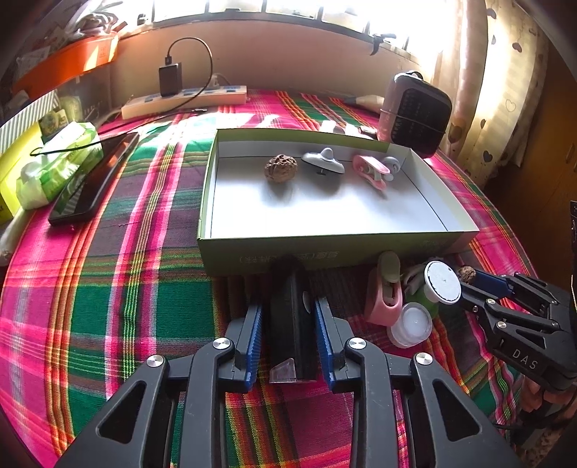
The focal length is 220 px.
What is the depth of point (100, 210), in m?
0.15
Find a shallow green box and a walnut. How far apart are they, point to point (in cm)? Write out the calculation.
Shallow green box: pixel (331, 220), depth ≈ 18.1 cm
Walnut: pixel (281, 168), depth ≈ 18.3 cm
Offset in the image plane ≈ 6.2 cm
Depth offset = 18.3 - 18.1 = 0.2 cm
Distance = √(offset in the image plane² + depth offset²) = √(6.2² + 0.2²) = 6.2 cm
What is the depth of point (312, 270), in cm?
14.8
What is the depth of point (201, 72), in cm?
39.1
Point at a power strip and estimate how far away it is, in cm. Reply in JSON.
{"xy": [227, 95], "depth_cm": 32.5}
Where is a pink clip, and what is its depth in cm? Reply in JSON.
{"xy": [369, 168], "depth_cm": 21.8}
